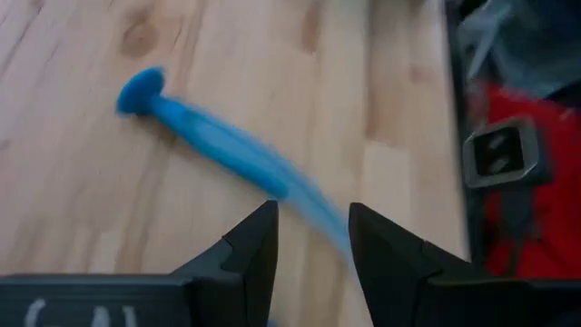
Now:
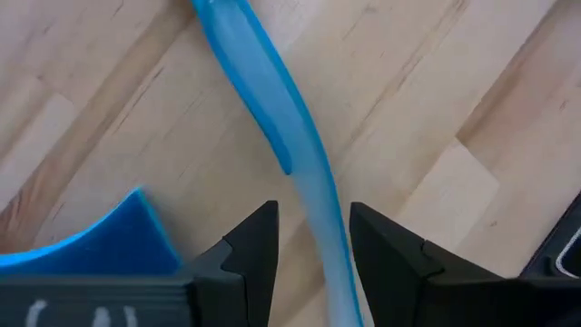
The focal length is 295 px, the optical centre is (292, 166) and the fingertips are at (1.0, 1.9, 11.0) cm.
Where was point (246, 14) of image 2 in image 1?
[208, 122]
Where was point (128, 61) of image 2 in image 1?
[144, 186]
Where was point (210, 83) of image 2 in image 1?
[201, 174]
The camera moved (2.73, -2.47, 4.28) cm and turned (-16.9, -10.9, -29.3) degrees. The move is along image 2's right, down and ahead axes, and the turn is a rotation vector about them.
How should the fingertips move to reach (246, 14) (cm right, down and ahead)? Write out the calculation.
Same point in image 1: (208, 122)
Lens distortion: small
Without the rotation = (208, 122) rotated by (16.9, 10.9, 29.3) degrees = (316, 7)
Parallax in x = 316 − 246 = 70 px
Pixels from centre = 316 − 292 = 24 px
Depth = (focal length × move right − pixels from centre × move ahead) ÷ parallax = (295 × 2.73 − 24 × 4.28) ÷ 70 = (805.35 − 102.72) ÷ 70 = 702.63 ÷ 70 = 10.0 cm
Right of the camera = (x − centre x) × depth ÷ focal length = (246 − 292) × 10.0 ÷ 295 = -1.6 cm
Down from the camera = (y − centre y) × depth ÷ focal length = (14 − 166) × 10.0 ÷ 295 = -5.2 cm
Offset = (right, down, depth) − fingertips = (-1.6, -5.2, 10.0) − (1.0, 1.9, 11.0) = (-2.6, -7.1, -1.0) cm
Would closing now pinch that exact spot? no
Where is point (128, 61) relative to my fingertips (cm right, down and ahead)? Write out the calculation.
Same point in image 1: (144, 186)
Lens distortion: small
Without the rotation = (144, 186) rotated by (16.9, 10.9, 29.3) degrees = (231, 42)
Parallax in x = 231 − 128 = 103 px
Pixels from centre = 231 − 292 = -61 px
Depth = (focal length × move right − pixels from centre × move ahead) ÷ parallax = (295 × 2.73 − (-61) × 4.28) ÷ 103 = (805.35 − (-261.08)) ÷ 103 = 1066.43 ÷ 103 = 10.4 cm
Right of the camera = (x − centre x) × depth ÷ focal length = (128 − 292) × 10.4 ÷ 295 = -5.8 cm
Down from the camera = (y − centre y) × depth ÷ focal length = (61 − 166) × 10.4 ÷ 295 = -3.7 cm
Offset = (right, down, depth) − fingertips = (-5.8, -3.7, 10.4) − (1.0, 1.9, 11.0) = (-6.8, -5.6, -0.6) cm
Would closing now pinch that exact spot? no
